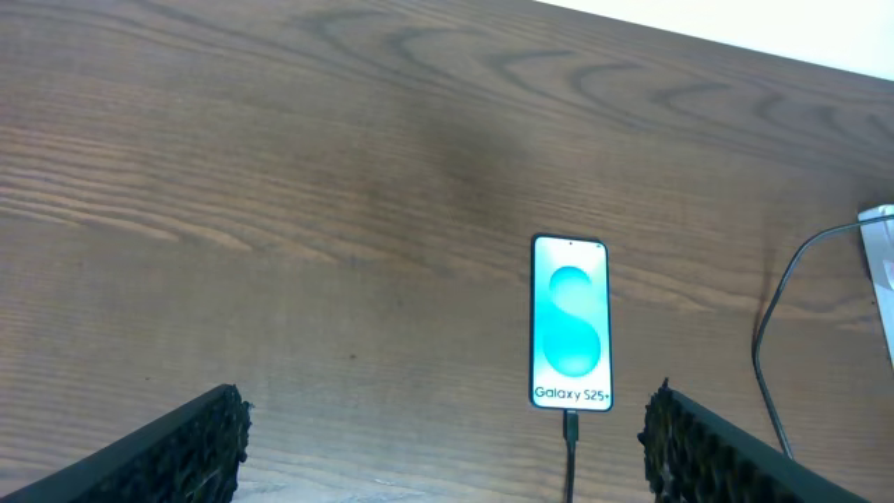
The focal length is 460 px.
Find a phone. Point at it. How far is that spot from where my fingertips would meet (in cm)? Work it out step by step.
Where the fingertips would meet: at (445, 412), depth: about 9.5 cm
Phone: at (573, 384), depth: about 39.9 cm
Forward = object depth - fingertip depth = 39.9 - 9.5 = 30.4 cm
Right of the fingertips: about 10.9 cm
Down from the fingertips: about 8.3 cm
Distance = sqrt(forward^2 + right^2 + down^2) = sqrt(30.4^2 + 10.9^2 + 8.3^2) = 33.3 cm
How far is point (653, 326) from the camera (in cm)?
43.6
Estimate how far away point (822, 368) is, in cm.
45.4
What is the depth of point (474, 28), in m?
0.51
